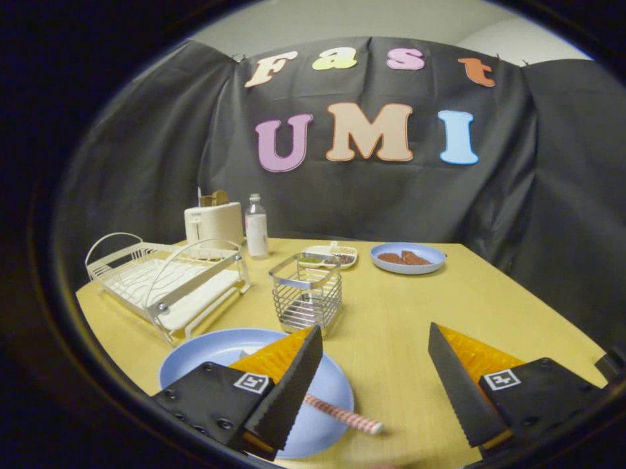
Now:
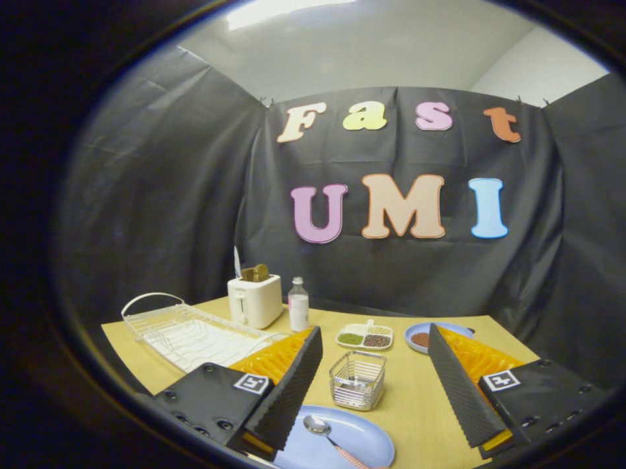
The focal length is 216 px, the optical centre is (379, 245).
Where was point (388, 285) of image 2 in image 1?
[353, 211]
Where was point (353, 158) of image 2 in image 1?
[320, 92]
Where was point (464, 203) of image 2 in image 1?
[432, 131]
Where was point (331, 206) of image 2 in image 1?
[295, 135]
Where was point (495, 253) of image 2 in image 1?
[466, 179]
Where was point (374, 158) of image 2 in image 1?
[342, 91]
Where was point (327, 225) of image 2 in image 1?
[291, 153]
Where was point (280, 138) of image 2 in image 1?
[248, 83]
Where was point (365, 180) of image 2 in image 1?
[331, 108]
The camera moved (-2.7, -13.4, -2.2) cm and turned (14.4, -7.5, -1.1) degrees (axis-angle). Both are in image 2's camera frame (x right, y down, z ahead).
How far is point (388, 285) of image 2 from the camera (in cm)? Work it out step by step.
Same point in image 1: (353, 211)
Lens distortion: too large to triangulate
Depth ≈ 90.4 cm
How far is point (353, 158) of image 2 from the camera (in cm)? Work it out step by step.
Same point in image 1: (320, 92)
Lens distortion: too large to triangulate
Depth ≈ 93.6 cm
